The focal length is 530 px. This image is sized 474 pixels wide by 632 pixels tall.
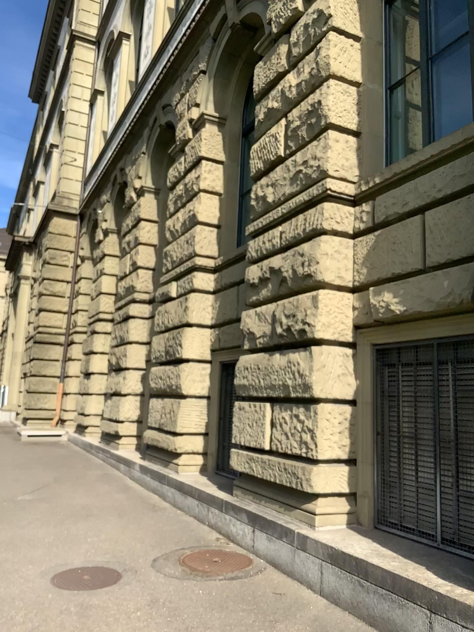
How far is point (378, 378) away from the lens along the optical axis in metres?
4.65

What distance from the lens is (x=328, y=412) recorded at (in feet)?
14.9

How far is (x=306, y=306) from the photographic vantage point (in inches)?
192

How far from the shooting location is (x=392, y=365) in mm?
4547

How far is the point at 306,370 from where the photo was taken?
15.6ft

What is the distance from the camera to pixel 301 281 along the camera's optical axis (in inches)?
195

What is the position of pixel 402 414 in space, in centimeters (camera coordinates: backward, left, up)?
(-440, -138, -88)

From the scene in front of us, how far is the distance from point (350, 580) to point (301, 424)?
1389mm

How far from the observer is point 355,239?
4887 mm

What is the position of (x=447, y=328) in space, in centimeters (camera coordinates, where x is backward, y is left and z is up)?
(-398, -158, -14)

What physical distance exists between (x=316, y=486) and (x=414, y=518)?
0.81m

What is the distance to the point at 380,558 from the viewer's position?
3.64 m

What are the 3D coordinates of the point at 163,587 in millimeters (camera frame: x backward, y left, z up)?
(-3875, 534, -2032)

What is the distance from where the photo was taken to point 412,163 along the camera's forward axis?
429cm

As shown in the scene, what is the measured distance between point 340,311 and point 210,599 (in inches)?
99.6

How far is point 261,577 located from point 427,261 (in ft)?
9.08
